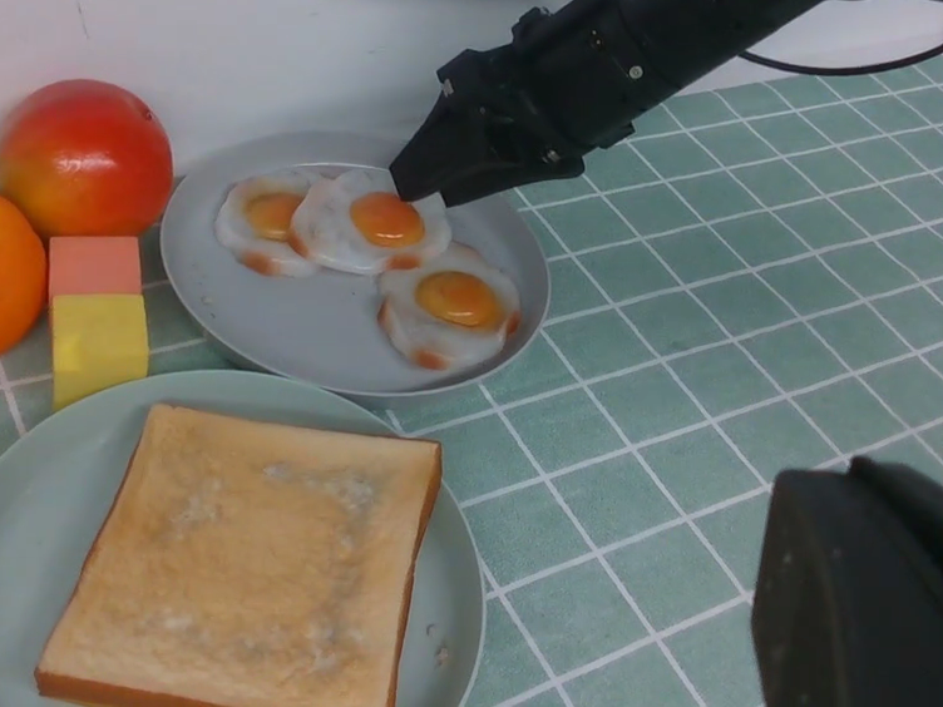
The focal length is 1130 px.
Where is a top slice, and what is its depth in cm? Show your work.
Position in the image: (238, 608)
Opposite edges: (91, 549), (411, 593)
Size in the image = √((411 - 91)² + (593 - 549)²) = 323 px
Actual size ≈ 10.6 cm
Depth = focal length · actual size / size in the image = 1130 · 10.6 / 323 = 37.1 cm
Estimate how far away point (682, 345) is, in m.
0.545
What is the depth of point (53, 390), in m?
0.439
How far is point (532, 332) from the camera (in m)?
0.510
